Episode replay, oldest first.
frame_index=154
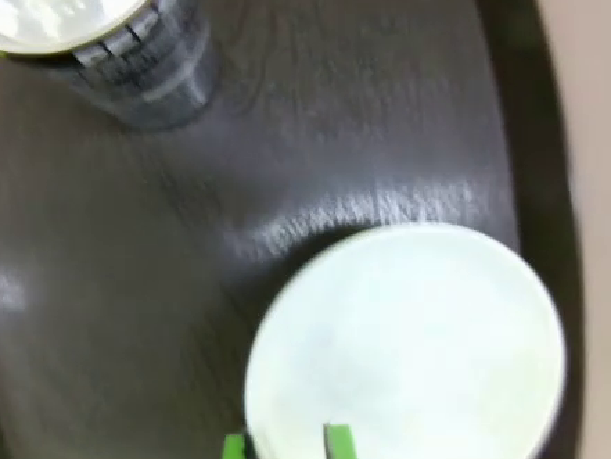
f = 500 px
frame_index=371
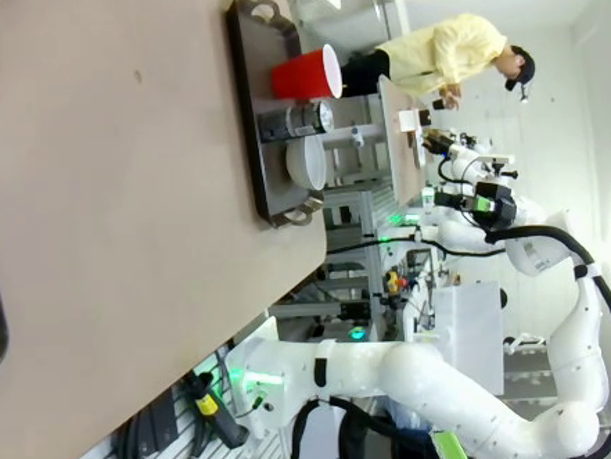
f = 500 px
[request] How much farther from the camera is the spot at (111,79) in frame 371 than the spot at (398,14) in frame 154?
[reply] 0.367 m
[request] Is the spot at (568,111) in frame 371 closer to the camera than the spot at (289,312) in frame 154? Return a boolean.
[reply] false
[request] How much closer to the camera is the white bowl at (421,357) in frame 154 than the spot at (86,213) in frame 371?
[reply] 0.335 m
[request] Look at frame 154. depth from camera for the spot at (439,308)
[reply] 0.175 m
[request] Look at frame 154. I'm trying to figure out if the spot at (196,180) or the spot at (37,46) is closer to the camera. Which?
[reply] the spot at (37,46)
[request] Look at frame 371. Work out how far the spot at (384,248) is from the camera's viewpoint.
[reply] 2.768 m
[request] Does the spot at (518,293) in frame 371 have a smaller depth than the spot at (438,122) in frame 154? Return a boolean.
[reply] false
